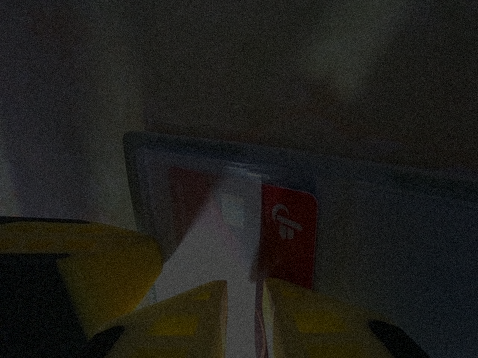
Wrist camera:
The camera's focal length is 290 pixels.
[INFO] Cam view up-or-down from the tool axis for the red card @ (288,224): up
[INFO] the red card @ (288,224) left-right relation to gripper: right
